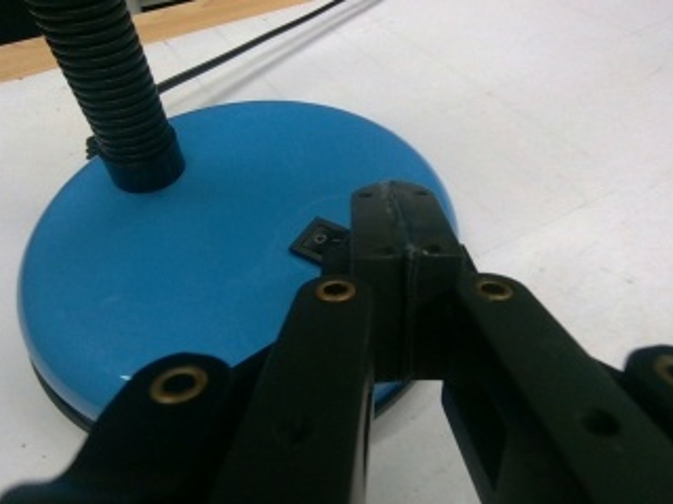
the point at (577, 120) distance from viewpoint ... 21cm
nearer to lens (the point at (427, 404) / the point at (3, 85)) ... the point at (427, 404)
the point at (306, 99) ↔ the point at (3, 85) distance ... 17cm
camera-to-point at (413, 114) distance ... 22cm
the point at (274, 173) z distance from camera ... 16cm
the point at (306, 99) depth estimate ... 23cm
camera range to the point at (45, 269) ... 14cm
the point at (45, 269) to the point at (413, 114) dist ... 17cm
